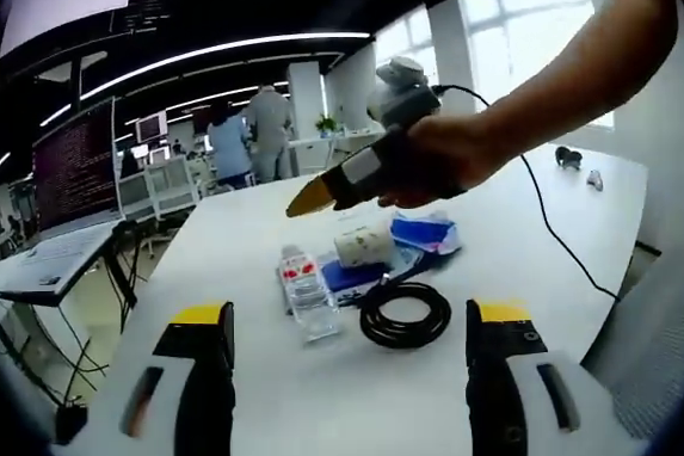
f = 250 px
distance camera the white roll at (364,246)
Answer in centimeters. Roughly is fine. Approx. 37 centimeters
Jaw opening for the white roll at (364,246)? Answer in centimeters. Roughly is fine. Approx. 6 centimeters
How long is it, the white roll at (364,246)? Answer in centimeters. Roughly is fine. Approx. 8 centimeters
